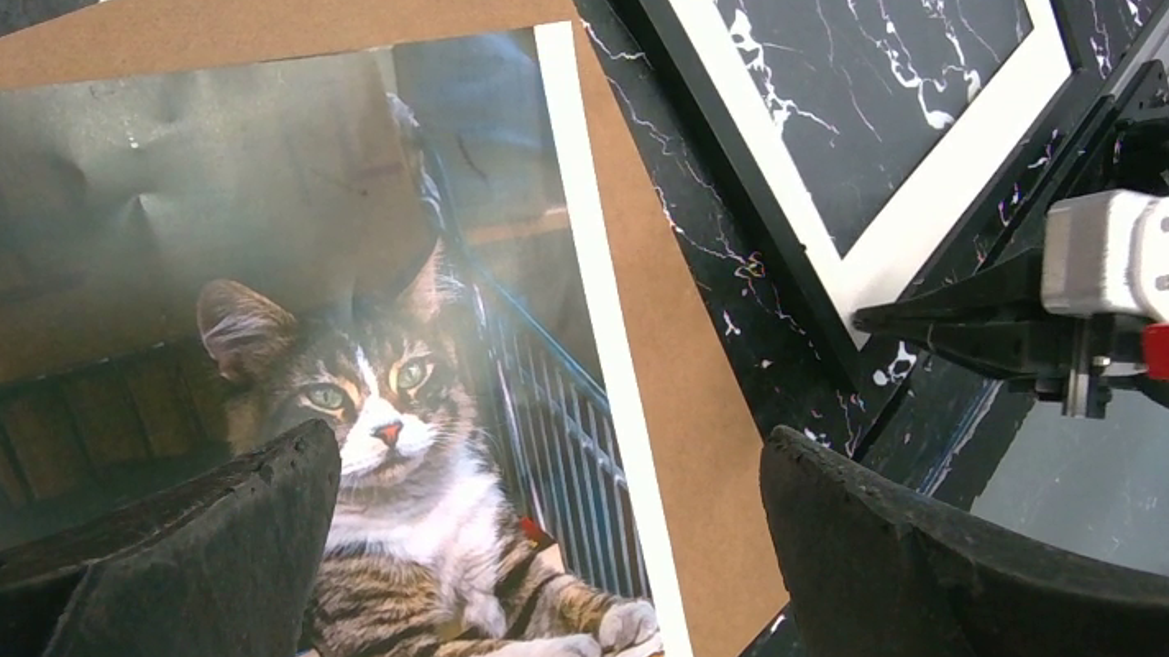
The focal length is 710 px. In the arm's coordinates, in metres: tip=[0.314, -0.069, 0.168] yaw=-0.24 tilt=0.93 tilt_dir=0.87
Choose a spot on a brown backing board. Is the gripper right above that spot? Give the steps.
Brown backing board: pixel (278, 2)
Going straight down, the gripper lands at: (356, 369)
Offset right in the image: about -0.027 m
Offset up in the image: about 0.134 m
Image right, in the arm's axes = (cos(yaw), sin(yaw)) = (cos(-0.24), sin(-0.24)) = (0.971, -0.238)
Image up, in the arm's axes = (-sin(yaw), cos(yaw)) = (0.238, 0.971)
Move = offset right * image right + offset up * image up = -0.027 * (0.971, -0.238) + 0.134 * (0.238, 0.971) = (0.006, 0.137) m
Goal = tip + move = (0.314, -0.069) + (0.006, 0.137) = (0.320, 0.068) m
Distance to move = sqrt(0.006^2 + 0.137^2) = 0.137 m
Lined up (within 0.02 m)? 0.137 >= 0.02, so no
